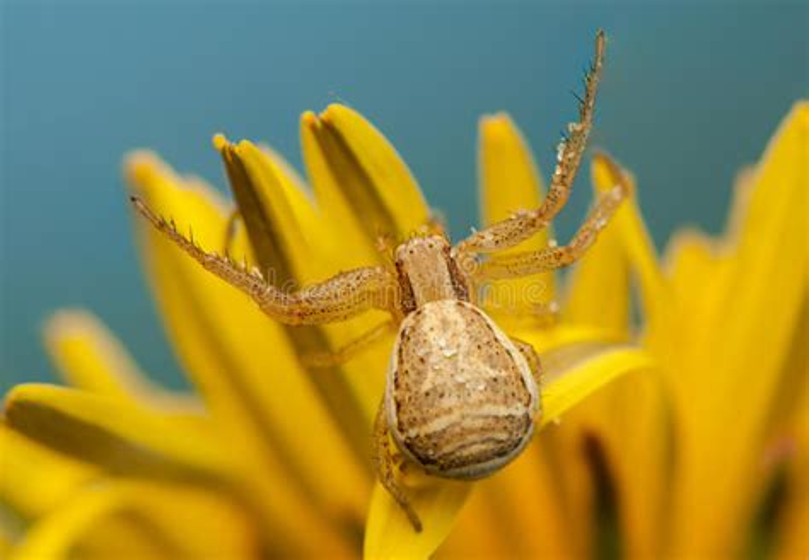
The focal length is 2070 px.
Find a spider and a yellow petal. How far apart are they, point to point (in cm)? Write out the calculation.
Spider: pixel (442, 325), depth ~ 6.2 cm
Yellow petal: pixel (296, 267), depth ~ 6.1 cm
Gap in the image plane ~ 0.5 cm
Depth gap = 6.2 - 6.1 = 0.1 cm
Straight-line distance = sqrt(gap in the image plane**2 + depth gap**2) = sqrt(0.5**2 + 0.1**2) = 0.5 cm
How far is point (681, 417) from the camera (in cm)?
6.6
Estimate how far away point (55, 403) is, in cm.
6.1
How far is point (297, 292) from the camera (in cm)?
6.1
